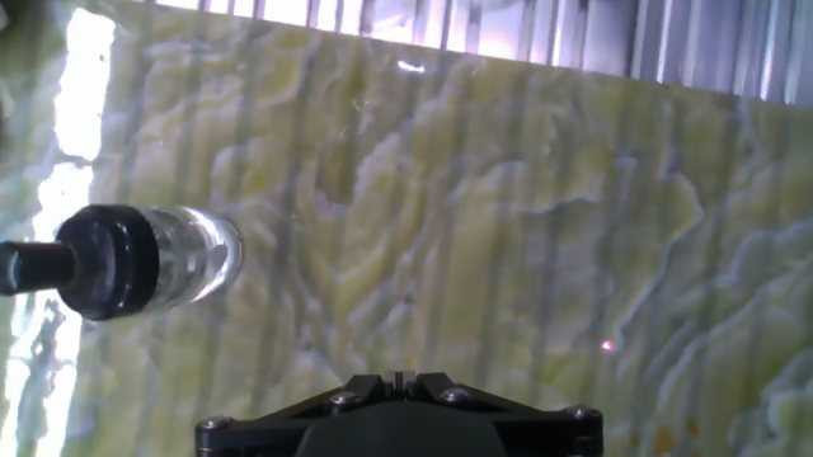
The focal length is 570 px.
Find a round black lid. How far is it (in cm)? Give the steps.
Position in the image: (108, 235)
Edges: (107, 206), (107, 319)
Span in pixels = 319 - 206 = 113 px
True span ≈ 6.0 cm
Depth = focal length · true span / span in pixels = 570 · 6.0 / 113 = 30.3 cm
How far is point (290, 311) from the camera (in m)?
0.43
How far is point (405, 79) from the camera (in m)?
0.43
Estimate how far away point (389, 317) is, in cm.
42.7
